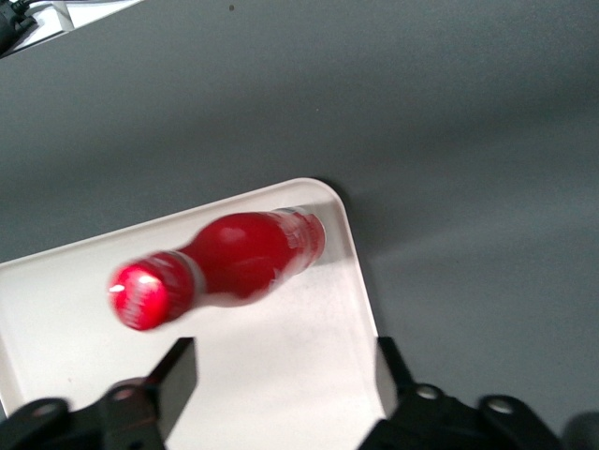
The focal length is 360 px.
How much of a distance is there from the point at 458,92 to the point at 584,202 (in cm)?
12.9

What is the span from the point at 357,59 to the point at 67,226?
0.295 m

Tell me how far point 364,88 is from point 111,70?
0.216 m

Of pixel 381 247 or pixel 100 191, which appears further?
pixel 100 191

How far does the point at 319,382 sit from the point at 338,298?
7.8 cm

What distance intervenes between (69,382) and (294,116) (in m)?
0.330

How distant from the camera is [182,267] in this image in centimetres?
13.2

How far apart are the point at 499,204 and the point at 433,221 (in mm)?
52

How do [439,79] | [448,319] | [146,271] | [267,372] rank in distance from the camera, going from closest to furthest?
[146,271], [439,79], [448,319], [267,372]

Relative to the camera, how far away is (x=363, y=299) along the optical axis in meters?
0.302

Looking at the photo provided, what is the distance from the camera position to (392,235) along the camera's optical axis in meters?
0.296

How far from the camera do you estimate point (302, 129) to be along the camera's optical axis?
294mm

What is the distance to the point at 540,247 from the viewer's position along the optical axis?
0.928 ft

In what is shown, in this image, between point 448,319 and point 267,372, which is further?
point 267,372

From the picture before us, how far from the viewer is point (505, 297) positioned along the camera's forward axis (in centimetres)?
29.1

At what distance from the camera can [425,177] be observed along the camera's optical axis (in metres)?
0.287

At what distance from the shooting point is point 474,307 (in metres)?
0.295

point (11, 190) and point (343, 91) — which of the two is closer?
point (343, 91)

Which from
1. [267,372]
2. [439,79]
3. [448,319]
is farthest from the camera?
[267,372]

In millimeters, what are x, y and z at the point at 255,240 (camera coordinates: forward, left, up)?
(165, 22, -7)

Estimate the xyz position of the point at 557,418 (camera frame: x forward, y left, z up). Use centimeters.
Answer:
(29.7, -21.1, -16.1)

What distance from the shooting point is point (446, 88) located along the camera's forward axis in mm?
278

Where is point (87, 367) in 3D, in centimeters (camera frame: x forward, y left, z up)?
(34.2, 20.7, -13.6)
